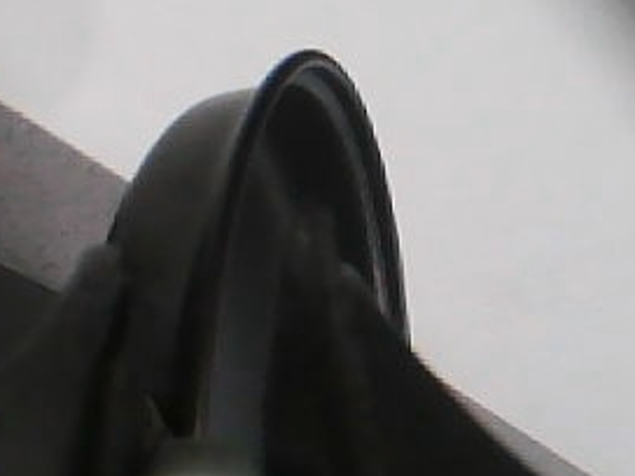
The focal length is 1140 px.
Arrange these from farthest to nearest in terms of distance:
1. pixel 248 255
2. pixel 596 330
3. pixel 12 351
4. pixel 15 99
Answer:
pixel 596 330 > pixel 15 99 > pixel 12 351 > pixel 248 255

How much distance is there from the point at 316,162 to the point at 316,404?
0.140m

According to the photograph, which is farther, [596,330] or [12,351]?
[596,330]

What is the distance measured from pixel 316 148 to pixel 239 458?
0.138 m

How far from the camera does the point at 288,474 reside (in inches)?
4.28

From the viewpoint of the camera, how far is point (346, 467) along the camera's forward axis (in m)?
0.091

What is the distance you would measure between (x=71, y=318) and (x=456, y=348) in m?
0.774

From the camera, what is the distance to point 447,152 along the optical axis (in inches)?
25.97

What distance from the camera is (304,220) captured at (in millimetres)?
243

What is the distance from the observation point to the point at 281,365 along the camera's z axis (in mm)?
118

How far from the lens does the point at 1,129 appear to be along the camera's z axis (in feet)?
1.733

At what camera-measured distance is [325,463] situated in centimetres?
9.8

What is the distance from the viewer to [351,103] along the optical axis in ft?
0.786

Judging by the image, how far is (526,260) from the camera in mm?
783

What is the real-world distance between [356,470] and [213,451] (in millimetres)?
21

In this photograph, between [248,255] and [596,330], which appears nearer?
[248,255]

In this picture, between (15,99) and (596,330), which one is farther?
(596,330)

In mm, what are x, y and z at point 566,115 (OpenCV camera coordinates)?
(140, -70, 656)

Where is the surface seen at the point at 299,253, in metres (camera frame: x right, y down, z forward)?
(-0.002, 0.002, 0.125)

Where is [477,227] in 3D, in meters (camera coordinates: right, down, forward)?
(0.100, -0.007, 0.736)

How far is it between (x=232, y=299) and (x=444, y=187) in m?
0.505

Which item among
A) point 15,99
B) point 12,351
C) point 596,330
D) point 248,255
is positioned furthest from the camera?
point 596,330

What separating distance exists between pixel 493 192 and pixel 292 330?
1.961ft
